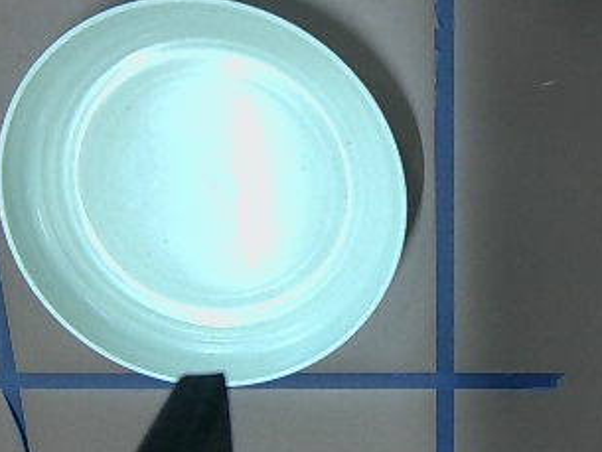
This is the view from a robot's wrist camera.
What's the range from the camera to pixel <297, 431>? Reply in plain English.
In this image, the depth of pixel <297, 431> is roughly 0.519 m.
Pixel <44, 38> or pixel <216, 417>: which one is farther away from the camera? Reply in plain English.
Comparing pixel <216, 417> and pixel <44, 38>, the more distant object is pixel <44, 38>.
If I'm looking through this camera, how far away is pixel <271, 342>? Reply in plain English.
In this image, the depth of pixel <271, 342> is roughly 0.482 m.
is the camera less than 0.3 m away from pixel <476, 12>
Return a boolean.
false
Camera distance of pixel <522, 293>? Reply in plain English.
Pixel <522, 293> is at a depth of 0.469 m.
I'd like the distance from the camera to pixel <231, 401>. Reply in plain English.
The z-distance from the camera to pixel <231, 401> is 0.518 m.
